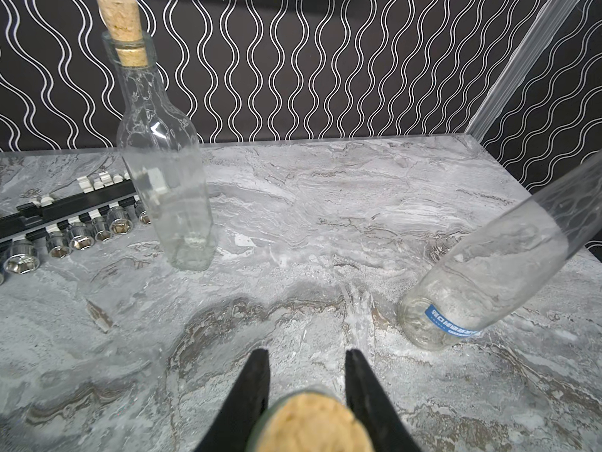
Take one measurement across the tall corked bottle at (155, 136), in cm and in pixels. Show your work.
Real span ≈ 24.6 cm
Opposite edges: (108, 30), (211, 260)
Apparent span = √((211 − 108)² + (260 − 30)²) = 252 px
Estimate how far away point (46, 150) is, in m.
0.46
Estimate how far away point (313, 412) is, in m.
0.07
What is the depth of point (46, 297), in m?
0.31
